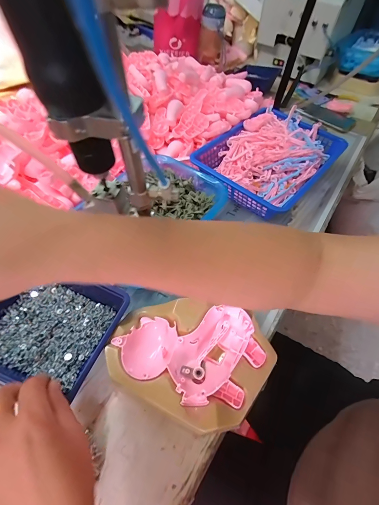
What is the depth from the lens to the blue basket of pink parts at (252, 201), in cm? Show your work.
Edge pixels: (321, 129), (246, 209)
True size across the view ≈ 22.7 cm
Size in pixels = √((321 - 246)² + (209 - 129)²) = 110 px
Focal length ≈ 260 px
Distance from the camera = focal length · true size / size in pixels = 260 · 22.7 / 110 = 53.7 cm
